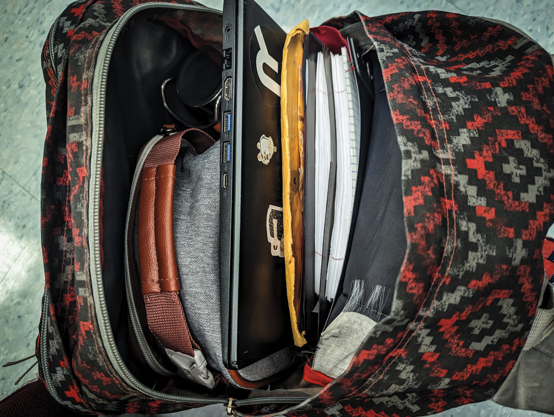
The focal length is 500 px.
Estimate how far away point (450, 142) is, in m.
0.291
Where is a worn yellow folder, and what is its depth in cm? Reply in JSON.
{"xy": [294, 166], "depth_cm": 35.5}
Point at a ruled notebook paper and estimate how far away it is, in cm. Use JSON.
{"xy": [344, 165], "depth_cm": 35.1}
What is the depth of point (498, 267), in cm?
28.8
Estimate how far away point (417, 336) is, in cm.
29.3
